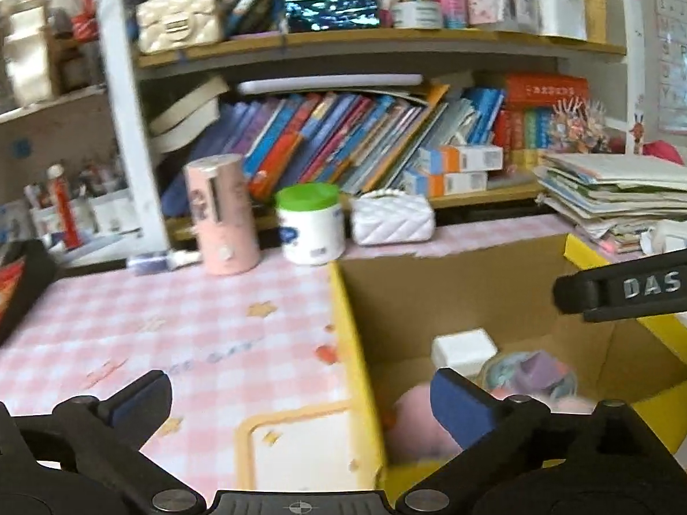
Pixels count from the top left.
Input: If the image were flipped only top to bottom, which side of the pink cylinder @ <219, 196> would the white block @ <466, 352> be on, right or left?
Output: Right
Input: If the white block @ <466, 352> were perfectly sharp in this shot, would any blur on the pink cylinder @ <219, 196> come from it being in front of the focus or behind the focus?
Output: Behind the focus
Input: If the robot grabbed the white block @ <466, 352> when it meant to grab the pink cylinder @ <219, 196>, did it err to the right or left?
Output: Right
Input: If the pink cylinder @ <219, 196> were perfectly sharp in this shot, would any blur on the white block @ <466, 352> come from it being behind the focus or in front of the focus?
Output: In front of the focus
